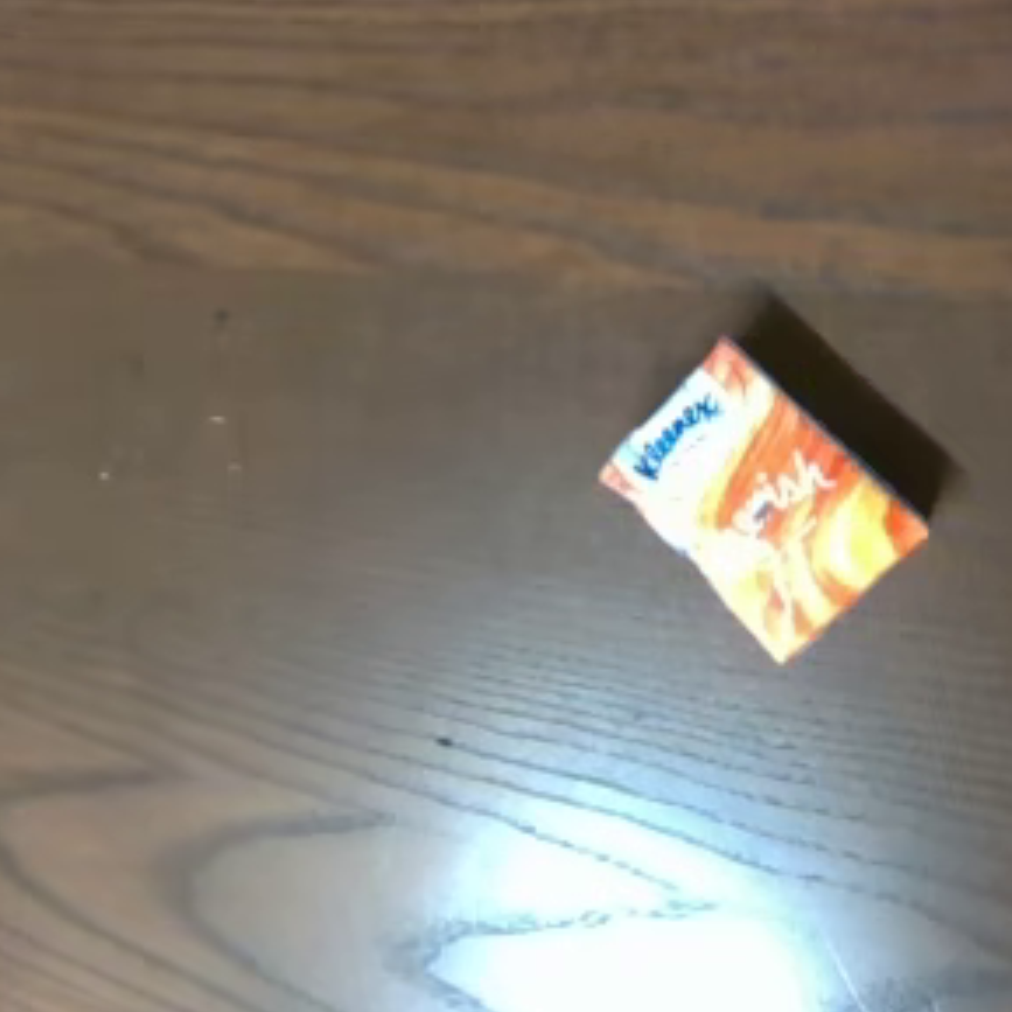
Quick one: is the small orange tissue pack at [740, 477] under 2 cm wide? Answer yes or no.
No
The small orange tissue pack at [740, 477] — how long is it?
Maybe 6.8 cm.
